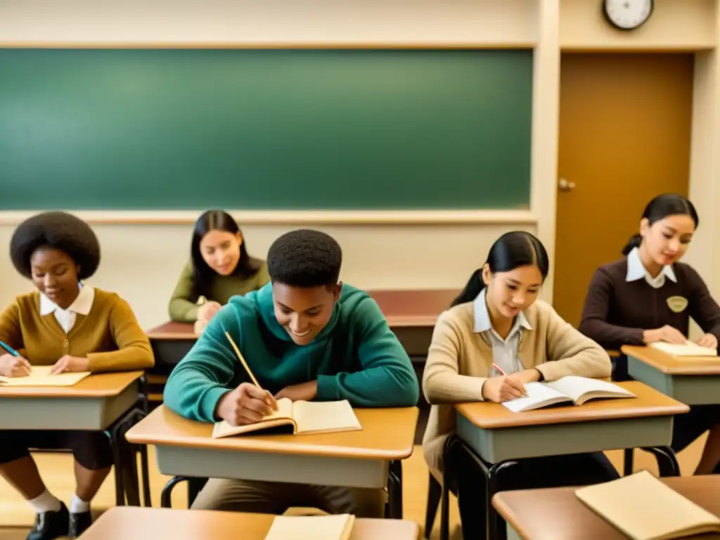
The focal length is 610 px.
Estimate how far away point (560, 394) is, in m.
1.625
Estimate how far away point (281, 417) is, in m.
1.379
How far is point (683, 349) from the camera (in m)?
2.150
